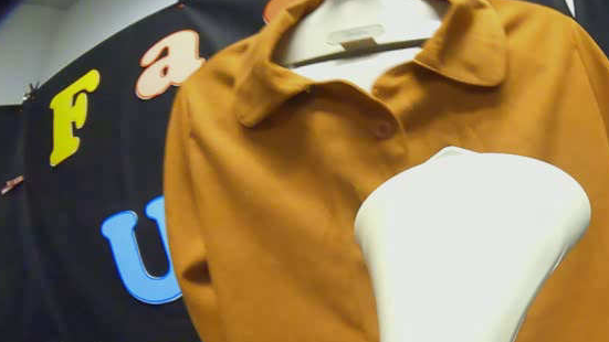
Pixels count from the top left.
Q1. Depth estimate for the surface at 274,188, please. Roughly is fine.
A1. approximately 12 inches

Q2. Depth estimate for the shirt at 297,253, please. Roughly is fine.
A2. approximately 11 inches

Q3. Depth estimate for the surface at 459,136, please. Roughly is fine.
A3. approximately 10 inches

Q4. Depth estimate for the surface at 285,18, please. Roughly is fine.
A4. approximately 13 inches

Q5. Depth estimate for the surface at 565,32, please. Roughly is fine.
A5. approximately 10 inches

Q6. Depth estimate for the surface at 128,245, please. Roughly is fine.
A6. approximately 38 inches

